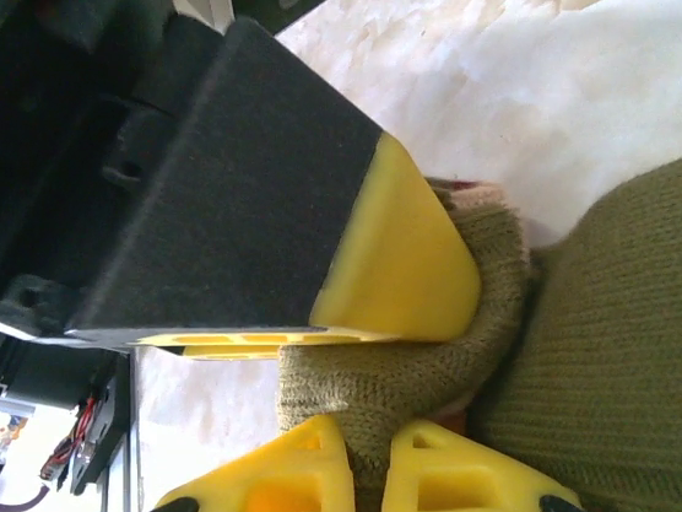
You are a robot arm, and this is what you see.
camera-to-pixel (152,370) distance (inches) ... 12.5
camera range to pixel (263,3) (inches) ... 5.2
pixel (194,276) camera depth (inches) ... 2.6
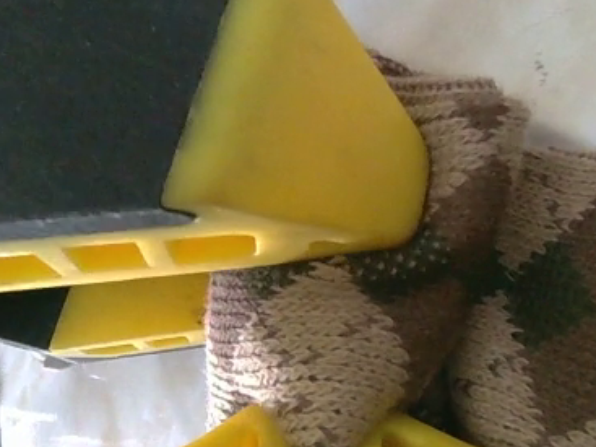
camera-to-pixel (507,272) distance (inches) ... 3.5
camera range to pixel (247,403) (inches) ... 3.3
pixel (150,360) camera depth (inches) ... 7.3
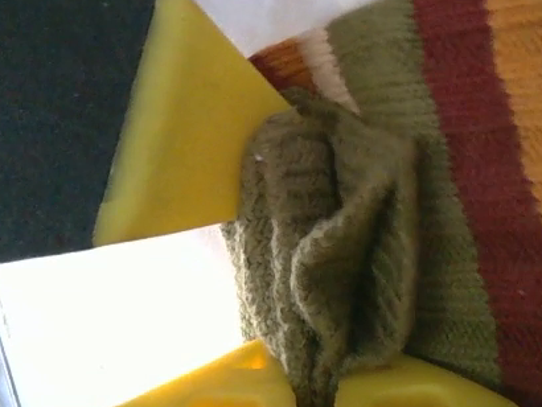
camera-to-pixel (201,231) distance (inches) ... 5.2
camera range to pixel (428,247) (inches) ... 3.0
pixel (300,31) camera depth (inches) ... 4.0
